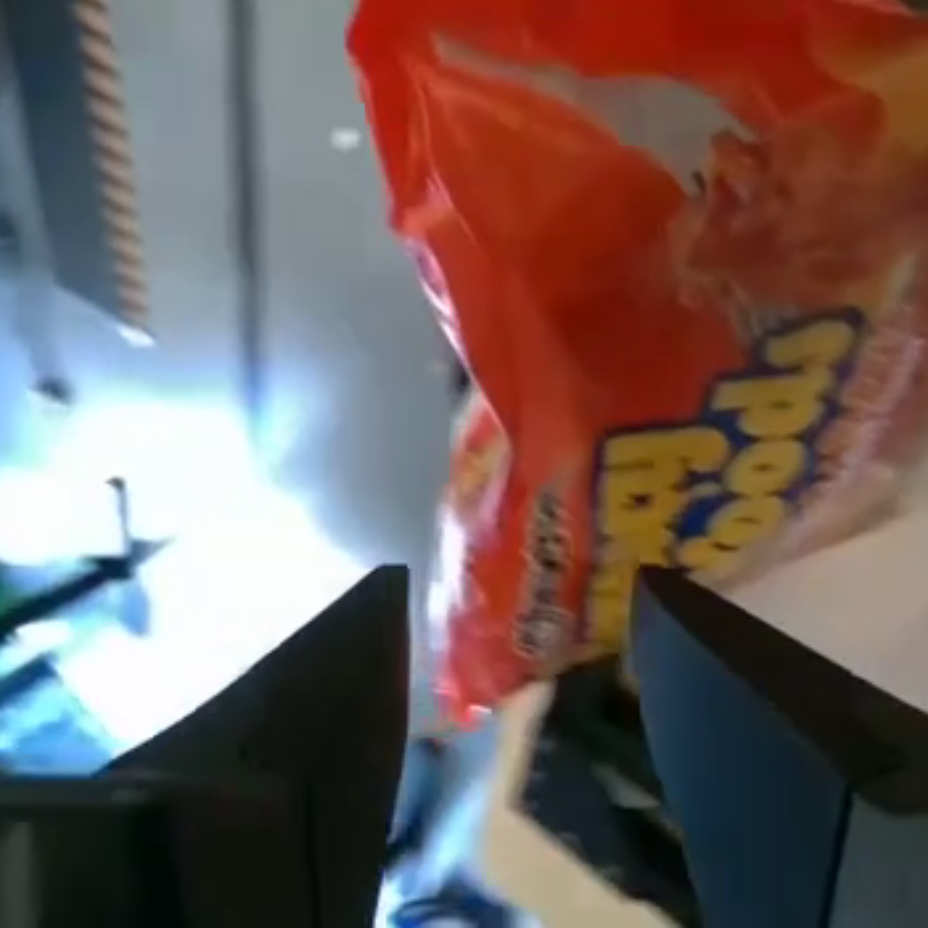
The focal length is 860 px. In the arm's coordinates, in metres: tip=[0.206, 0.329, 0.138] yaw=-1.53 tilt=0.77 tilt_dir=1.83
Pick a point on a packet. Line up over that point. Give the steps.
Packet: at (715, 321)
Spot straight below the gripper: (667, 511)
Gap right in the picture: about 0.005 m
Gap up in the picture: about 0.032 m
Picture right, in the arm's axes = (cos(yaw), sin(yaw)) = (cos(-1.53), sin(-1.53)) = (0.041, -0.999)
Picture up, in the arm's axes = (-sin(yaw), cos(yaw)) = (0.999, 0.041)
Move = gap right * picture right + gap up * picture up = 0.005 * (0.041, -0.999) + 0.032 * (0.999, 0.041) = (0.032, -0.004) m
Target = tip + move = (0.206, 0.329) + (0.032, -0.004) = (0.238, 0.325) m
Distance to move = sqrt(0.032^2 + (-0.004)^2) = 0.032 m
Lined up before the move (within 0.02 m)? 0.032 >= 0.02, so no
